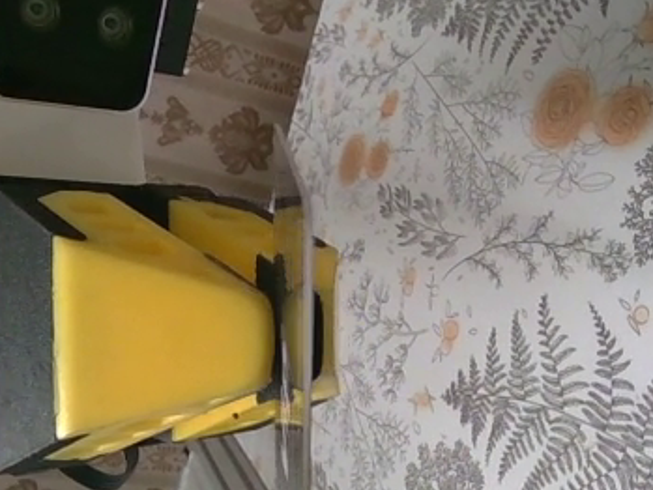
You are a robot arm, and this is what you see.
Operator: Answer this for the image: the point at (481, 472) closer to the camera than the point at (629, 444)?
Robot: no
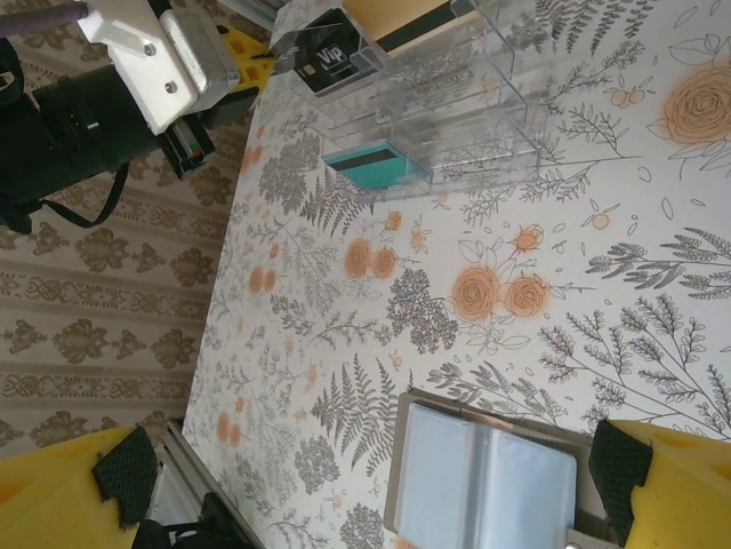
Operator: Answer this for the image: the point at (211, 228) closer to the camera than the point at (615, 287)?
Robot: no
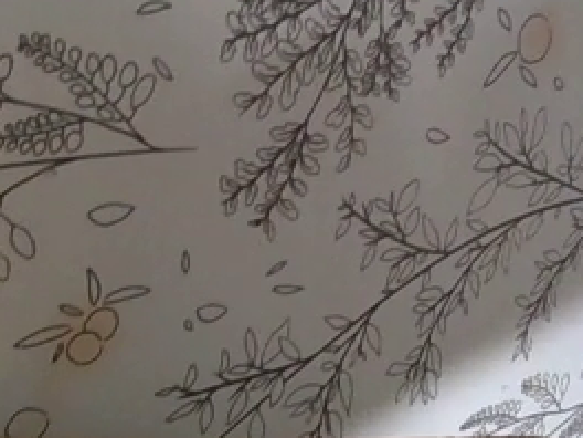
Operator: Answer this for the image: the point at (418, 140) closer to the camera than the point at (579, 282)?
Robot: yes
